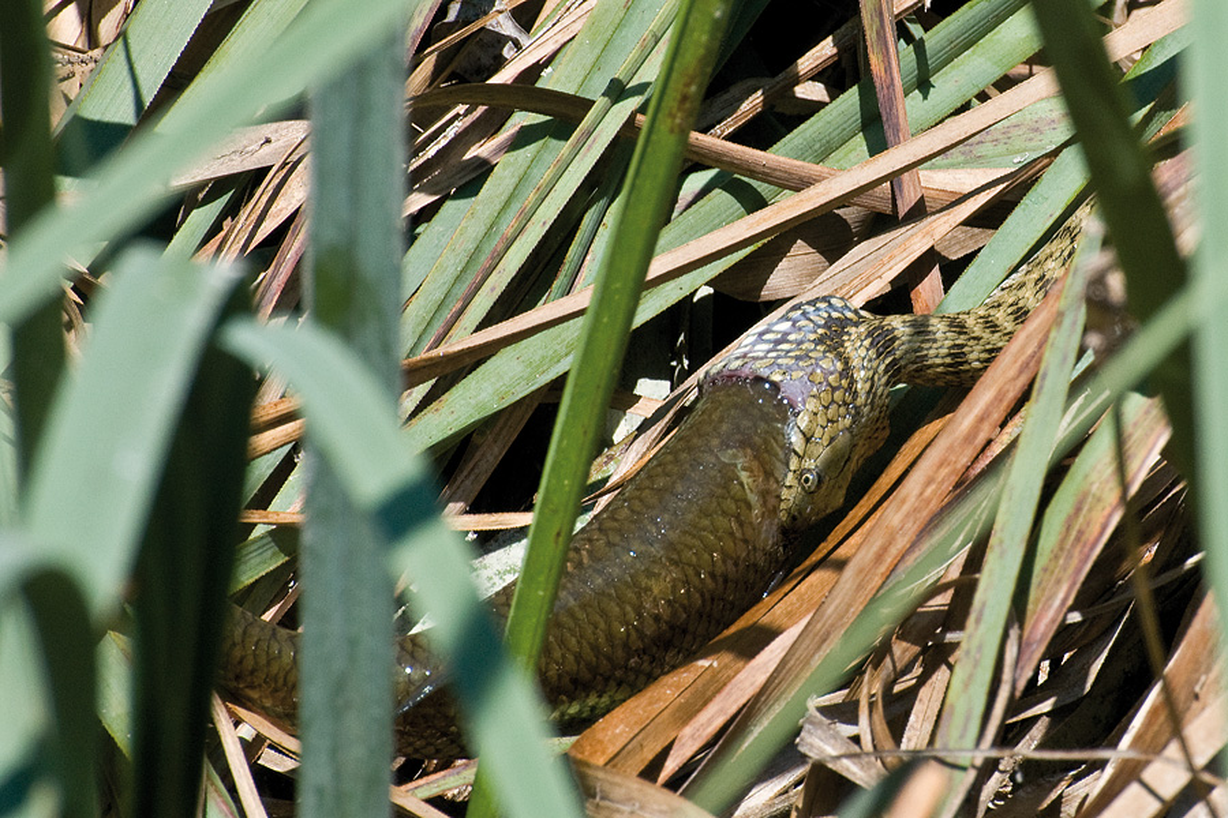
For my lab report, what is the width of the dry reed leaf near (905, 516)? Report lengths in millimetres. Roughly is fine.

10 millimetres

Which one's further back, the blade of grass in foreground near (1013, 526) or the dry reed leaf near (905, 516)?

the dry reed leaf

